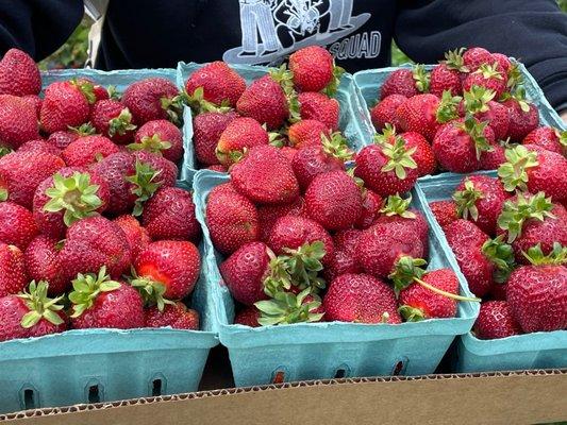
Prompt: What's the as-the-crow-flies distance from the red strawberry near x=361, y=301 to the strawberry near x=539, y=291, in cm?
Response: Just about 8.2 cm.

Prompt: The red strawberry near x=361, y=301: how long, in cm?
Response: close to 3.3 cm

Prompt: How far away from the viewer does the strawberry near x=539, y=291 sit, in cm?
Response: Roughly 49.4 cm from the viewpoint.

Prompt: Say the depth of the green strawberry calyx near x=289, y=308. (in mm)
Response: Around 488 mm.

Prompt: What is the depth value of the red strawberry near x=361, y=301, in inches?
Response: Roughly 19.5 in.

